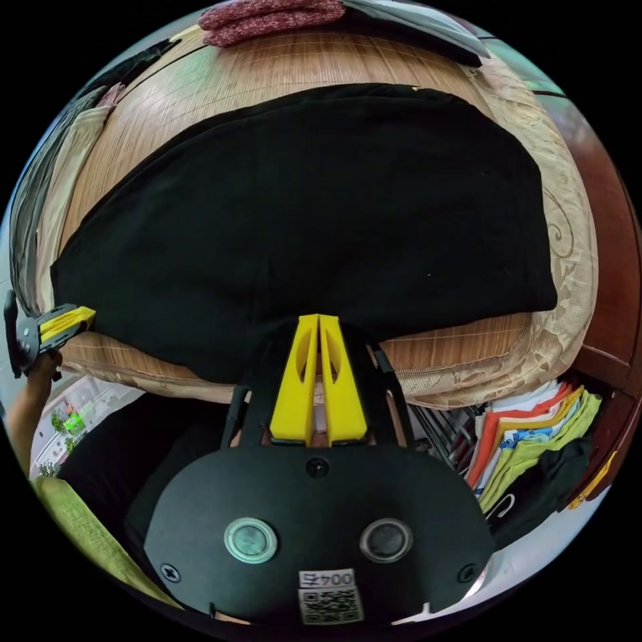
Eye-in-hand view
Is pixel (x=234, y=466) nearer to the camera than pixel (x=344, y=412), or the other way round? -> Pixel (x=234, y=466)
Based on this photo, what's the distance between pixel (x=376, y=482) and pixel (x=234, y=466)? -> 1.6 in
What depth would a depth sensor at the camera report for pixel (x=217, y=467)? -> 1.6 in
how far between pixel (x=219, y=463) and pixel (x=334, y=479) -> 1.4 in
